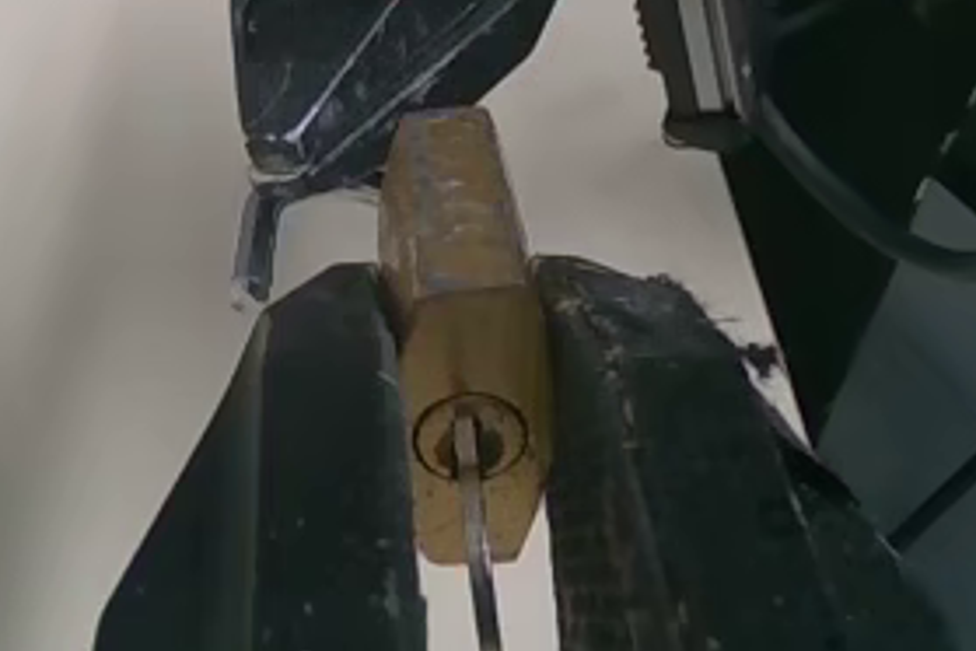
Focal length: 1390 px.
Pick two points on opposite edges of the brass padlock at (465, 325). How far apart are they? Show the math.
Real size ~ 3.5 cm
Edge pixels: (437, 115), (497, 559)
Size in pixels = sqrt((497 - 437)**2 + (559 - 115)**2) = 448 px
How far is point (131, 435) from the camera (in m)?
0.298
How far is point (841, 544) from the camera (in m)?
0.068
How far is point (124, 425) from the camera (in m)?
0.300
